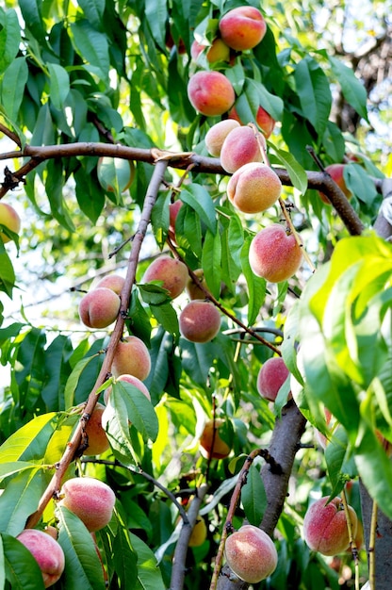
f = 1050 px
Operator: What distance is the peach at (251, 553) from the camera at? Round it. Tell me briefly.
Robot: Maybe 42in.
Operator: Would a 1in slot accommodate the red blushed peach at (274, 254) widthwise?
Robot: Nope
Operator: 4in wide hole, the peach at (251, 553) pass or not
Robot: Yep
